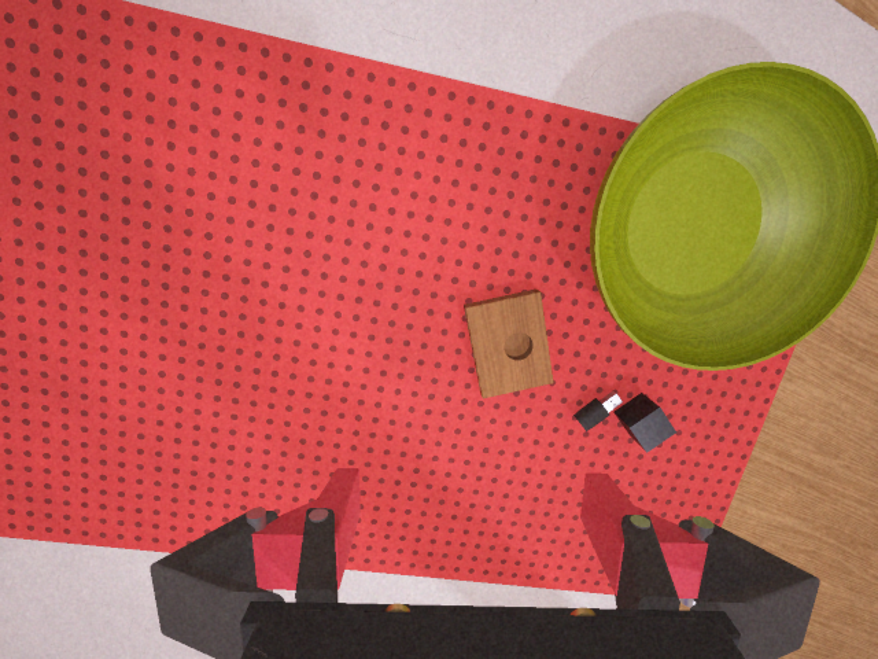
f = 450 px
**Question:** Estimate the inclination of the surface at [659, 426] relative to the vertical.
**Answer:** 90 deg

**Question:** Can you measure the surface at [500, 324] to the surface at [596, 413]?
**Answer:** 9.3 centimetres

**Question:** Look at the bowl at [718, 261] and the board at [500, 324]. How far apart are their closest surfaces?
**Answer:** 3.4 centimetres

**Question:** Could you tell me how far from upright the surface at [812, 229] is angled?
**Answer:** 49 deg

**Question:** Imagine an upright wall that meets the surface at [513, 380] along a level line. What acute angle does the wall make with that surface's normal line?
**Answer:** 0 deg

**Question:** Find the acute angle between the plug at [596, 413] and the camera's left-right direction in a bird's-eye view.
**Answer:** 39 deg

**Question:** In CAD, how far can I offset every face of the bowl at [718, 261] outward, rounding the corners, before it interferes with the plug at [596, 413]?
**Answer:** 4.5 centimetres

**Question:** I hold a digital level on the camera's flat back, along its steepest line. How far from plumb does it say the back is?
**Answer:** 74 deg

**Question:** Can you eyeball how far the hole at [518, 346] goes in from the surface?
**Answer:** 0.8 centimetres

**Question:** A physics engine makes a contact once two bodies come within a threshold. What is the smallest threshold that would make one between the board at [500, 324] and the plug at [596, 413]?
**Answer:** 3.3 centimetres

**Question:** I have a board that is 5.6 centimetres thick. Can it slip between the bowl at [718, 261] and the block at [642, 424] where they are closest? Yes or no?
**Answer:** no

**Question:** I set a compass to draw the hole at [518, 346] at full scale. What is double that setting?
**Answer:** 1.9 centimetres

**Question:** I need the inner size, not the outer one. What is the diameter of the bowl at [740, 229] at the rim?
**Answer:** 15.9 centimetres

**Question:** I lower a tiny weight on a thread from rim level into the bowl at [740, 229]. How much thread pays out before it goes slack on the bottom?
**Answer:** 4.0 centimetres

